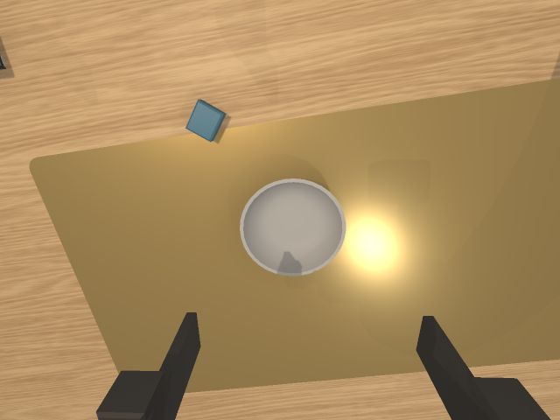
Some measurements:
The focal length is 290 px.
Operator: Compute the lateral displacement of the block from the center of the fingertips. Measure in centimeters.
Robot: 7.3 cm to the left
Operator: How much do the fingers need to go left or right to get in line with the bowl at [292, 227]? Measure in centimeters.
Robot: 0.5 cm to the left
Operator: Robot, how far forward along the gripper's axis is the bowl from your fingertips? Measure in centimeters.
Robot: roughly 14.0 cm
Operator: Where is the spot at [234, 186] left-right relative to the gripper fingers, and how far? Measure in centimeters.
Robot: 5.7 cm to the left
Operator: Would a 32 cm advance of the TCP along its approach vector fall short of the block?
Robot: no
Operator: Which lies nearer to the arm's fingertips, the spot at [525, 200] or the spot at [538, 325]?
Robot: the spot at [525, 200]
